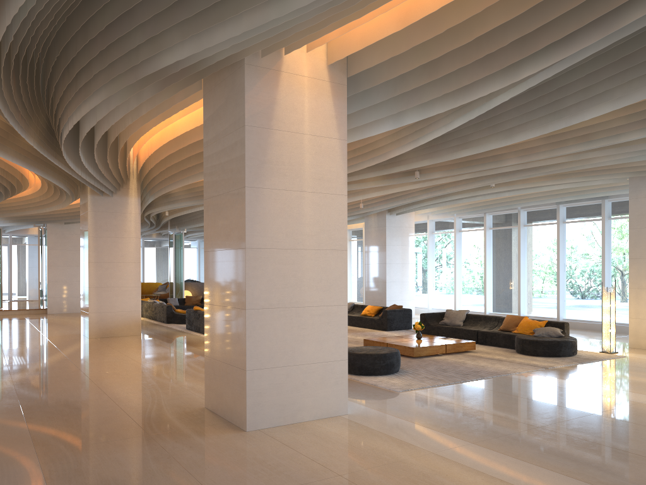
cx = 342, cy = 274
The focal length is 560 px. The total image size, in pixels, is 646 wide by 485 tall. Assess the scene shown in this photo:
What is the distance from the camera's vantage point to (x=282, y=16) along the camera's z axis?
438cm

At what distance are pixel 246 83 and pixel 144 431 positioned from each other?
371cm

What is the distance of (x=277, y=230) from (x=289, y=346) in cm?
124

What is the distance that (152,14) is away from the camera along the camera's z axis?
4617mm

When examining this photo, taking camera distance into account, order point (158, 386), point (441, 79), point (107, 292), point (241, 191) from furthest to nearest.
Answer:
1. point (107, 292)
2. point (158, 386)
3. point (441, 79)
4. point (241, 191)

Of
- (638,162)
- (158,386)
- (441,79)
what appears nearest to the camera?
(441,79)

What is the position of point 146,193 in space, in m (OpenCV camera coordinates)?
(-5.09, -2.11, 14.55)

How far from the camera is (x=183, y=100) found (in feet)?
25.8

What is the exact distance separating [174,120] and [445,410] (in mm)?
6022

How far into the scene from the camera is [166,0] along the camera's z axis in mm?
4472

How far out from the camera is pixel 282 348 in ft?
19.5

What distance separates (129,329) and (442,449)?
1112 centimetres

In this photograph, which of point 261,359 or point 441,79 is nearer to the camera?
point 261,359

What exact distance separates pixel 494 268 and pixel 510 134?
10621 mm

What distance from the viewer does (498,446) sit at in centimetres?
521

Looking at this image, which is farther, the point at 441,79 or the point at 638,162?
the point at 638,162

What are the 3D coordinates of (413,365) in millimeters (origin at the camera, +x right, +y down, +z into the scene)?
(1214, 1554, 9549)

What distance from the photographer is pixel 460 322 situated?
13375 mm

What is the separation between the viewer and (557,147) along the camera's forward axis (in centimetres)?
890

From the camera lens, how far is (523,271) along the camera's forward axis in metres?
17.2

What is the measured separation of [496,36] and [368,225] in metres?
14.5

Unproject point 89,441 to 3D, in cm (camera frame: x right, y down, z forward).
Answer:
(-245, 161, 542)

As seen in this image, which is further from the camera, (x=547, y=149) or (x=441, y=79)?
(x=547, y=149)
